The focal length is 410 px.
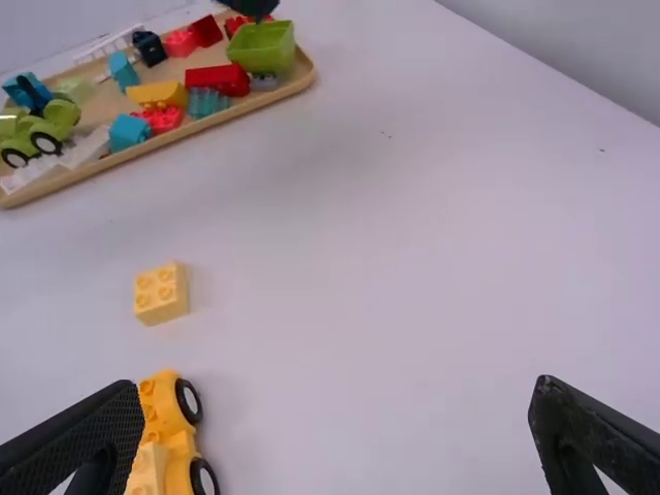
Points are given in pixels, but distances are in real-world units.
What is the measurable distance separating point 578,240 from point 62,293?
0.390 m

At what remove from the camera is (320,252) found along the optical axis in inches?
11.94

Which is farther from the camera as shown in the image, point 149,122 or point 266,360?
point 149,122

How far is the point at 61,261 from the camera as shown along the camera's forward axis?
349 millimetres

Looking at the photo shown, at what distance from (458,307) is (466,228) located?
6.7cm

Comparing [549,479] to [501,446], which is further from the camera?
[501,446]

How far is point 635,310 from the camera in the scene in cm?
23.5

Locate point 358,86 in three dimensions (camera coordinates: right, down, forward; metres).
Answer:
(0.029, -0.178, 0.432)

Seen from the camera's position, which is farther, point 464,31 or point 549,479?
point 464,31

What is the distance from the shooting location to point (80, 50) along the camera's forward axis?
0.650m

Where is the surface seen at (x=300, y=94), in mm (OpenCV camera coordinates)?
(-34, -173, 442)

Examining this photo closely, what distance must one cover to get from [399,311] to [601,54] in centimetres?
31.7

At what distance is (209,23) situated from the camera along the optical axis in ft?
1.787

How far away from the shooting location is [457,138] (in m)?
0.353

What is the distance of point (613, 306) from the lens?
238mm

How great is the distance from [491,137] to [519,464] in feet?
0.840

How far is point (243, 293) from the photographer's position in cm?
29.2

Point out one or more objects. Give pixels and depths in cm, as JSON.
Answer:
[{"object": "green wheeled toy", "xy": [45, 132], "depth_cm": 41.2}, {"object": "loose yellow block", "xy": [160, 293], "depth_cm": 27.9}, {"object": "paler block", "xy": [147, 472], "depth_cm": 18.9}, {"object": "wooden tray", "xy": [307, 76], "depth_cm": 43.7}]
